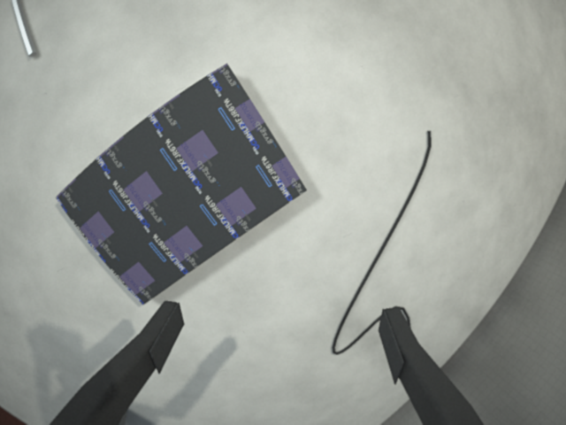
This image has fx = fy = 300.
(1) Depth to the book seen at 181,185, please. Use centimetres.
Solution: 22.3 centimetres
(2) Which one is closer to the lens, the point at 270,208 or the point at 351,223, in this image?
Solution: the point at 270,208
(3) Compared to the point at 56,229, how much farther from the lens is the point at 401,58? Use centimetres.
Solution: 3.3 centimetres
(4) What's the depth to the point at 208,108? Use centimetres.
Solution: 21.2 centimetres
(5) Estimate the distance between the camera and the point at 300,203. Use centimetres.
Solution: 26.7 centimetres
